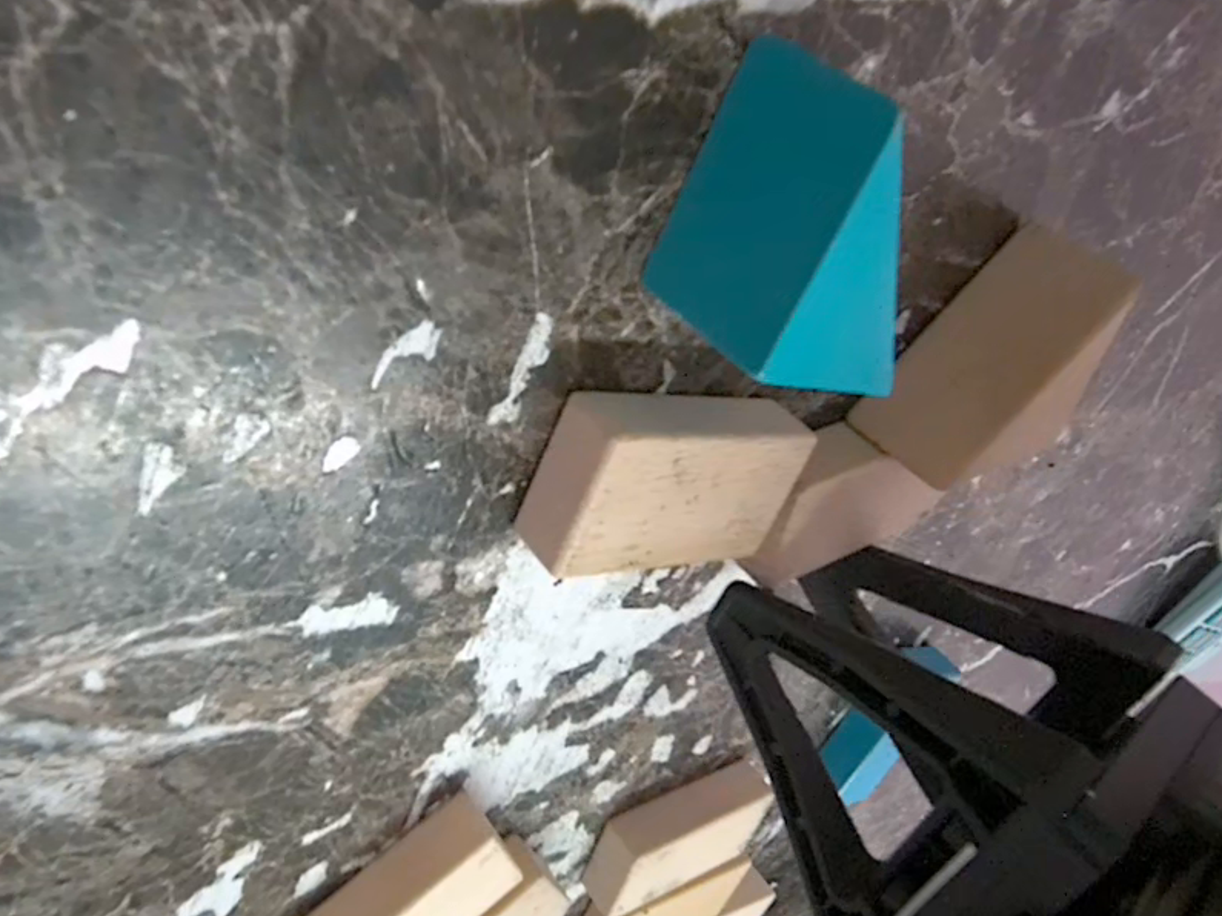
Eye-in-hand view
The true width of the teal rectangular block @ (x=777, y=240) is 1.3 in.
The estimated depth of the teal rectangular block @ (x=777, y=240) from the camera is 6.0 in.
